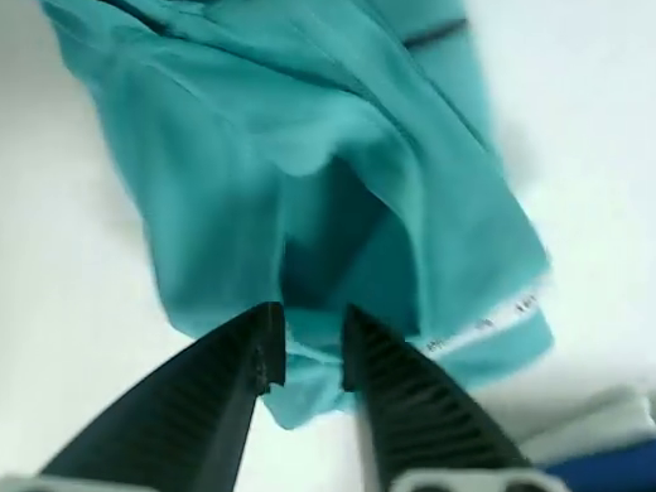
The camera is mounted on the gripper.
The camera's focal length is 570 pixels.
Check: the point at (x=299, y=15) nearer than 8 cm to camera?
No

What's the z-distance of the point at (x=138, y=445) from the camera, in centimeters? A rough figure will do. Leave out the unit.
9

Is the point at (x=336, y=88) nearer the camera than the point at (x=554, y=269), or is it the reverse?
point at (x=336, y=88)

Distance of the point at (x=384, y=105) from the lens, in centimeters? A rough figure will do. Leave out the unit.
17

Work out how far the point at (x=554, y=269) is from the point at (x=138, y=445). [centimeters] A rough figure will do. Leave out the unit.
16

